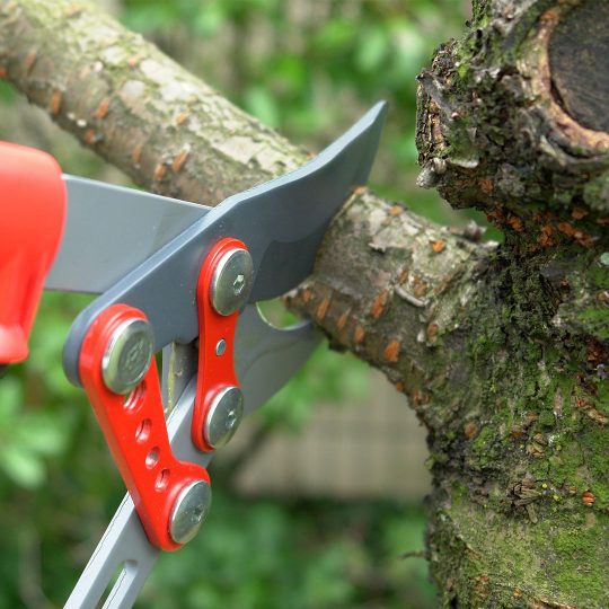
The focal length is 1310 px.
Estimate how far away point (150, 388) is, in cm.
40.2
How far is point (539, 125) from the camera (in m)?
0.367
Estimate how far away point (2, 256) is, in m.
0.358
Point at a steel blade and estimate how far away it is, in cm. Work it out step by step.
Location: (253, 222)
Opposite edges: (63, 364), (386, 109)
Size in pixels = sqrt((386 - 63)^2 + (364 - 109)^2) = 412 px
True size: about 13.9 cm
Distance from the camera = focal length * true size / size in pixels = 1310 * 13.9 / 412 = 44.2 cm
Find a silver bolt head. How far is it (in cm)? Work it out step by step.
Location: (128, 355)
Opposite edges: (114, 391), (141, 319)
Size in pixels = sqrt((141 - 114)^2 + (391 - 319)^2) = 77 px
True size: about 2.3 cm
Distance from the camera = focal length * true size / size in pixels = 1310 * 2.3 / 77 = 39.1 cm
